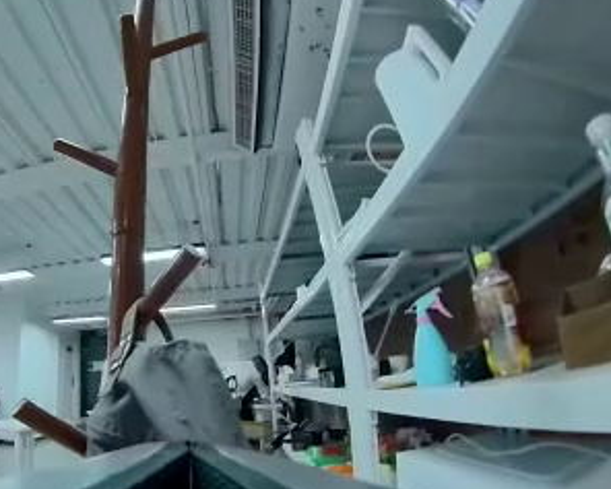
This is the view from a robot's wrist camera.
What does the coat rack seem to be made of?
It seems to be made of reddish-brown wood.
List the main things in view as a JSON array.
["coat rack", "gray cloth item", "white shelves", "spray bottle", "plastic bottle with yellow cap", "cardboard box", "white jug", "ceiling lights", "ceiling vent"]
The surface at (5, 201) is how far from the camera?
In this image, the depth of the surface at (5, 201) is roughly 2.10 meters.
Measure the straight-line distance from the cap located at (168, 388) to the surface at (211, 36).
The direct distance between the cap located at (168, 388) and the surface at (211, 36) works out to 2.02 meters.
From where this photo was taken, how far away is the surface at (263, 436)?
Seen from the camera, the surface at (263, 436) lies at a depth of 2.37 meters.
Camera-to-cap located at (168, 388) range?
The cap located at (168, 388) lies at roughly 0.15 meters from the camera.
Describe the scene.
This is a low, upward-looking view of an indoor room with a corrugated white ceiling and strip lights. A brown coat rack with a gray cloth item hanging on it stands on the left. White shelves on the right hold bottles, a box and other items.
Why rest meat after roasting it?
Resting lets the juices settle back through the meat, so less runs out when it is cut.
